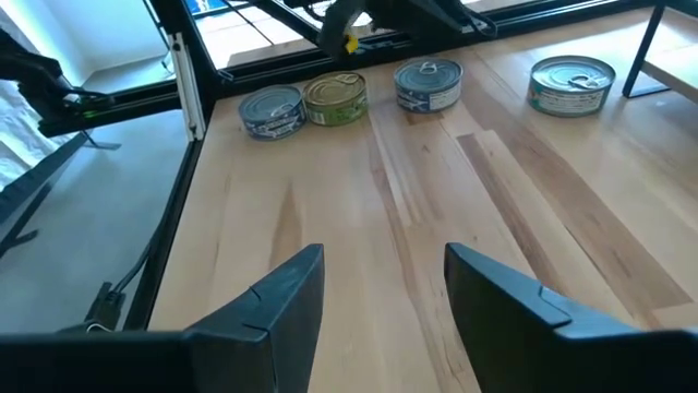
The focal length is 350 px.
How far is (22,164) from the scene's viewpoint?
1826mm

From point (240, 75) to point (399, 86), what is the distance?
0.283 m

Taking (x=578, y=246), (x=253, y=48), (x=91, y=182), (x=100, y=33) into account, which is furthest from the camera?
(x=100, y=33)

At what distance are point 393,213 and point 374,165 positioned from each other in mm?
75

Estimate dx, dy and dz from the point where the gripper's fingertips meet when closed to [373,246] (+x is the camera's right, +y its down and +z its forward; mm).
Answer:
(4, 25, 205)

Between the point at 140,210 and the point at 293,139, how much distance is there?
156.3cm

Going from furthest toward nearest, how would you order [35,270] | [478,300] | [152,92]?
[35,270], [152,92], [478,300]

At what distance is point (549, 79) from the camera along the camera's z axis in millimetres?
404

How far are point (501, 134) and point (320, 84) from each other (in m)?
0.240

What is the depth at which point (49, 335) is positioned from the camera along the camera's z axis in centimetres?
3.5

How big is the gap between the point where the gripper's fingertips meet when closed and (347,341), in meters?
0.173

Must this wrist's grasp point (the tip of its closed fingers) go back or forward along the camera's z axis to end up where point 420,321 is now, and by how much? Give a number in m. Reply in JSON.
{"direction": "forward", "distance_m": 0.151}

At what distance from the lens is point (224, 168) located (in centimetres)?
43.0

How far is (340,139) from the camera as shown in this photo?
1.427 ft

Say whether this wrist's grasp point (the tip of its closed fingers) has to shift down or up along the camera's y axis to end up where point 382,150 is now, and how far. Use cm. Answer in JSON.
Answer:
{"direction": "up", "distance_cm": 7.3}

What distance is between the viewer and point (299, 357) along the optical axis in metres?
0.076

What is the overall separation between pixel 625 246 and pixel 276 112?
380 millimetres

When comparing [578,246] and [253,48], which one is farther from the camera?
[253,48]

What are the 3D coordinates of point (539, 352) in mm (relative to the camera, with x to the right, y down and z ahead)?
(31, 27, 61)

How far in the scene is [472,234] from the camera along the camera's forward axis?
1.007ft

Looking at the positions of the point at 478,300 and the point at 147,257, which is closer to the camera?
the point at 478,300

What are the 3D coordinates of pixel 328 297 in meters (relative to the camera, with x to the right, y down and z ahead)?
(-0.022, 0.080, 0.285)

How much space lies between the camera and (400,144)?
1.346ft

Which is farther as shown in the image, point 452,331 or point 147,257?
point 147,257

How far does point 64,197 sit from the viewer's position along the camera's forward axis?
1.859 meters

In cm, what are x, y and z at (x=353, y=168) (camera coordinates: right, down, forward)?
(-0.3, -3.2, 39.3)

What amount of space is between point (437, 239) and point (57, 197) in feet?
7.486
